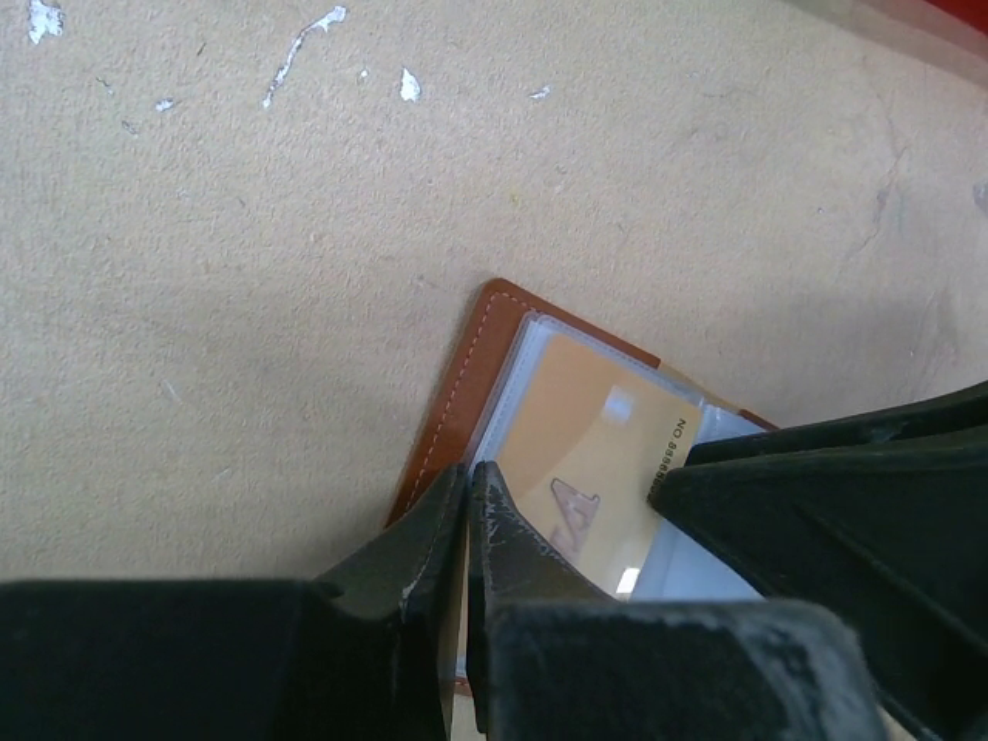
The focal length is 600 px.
**Distance between end-effector fingertips and the gold card @ x=595, y=428?**
1.5 in

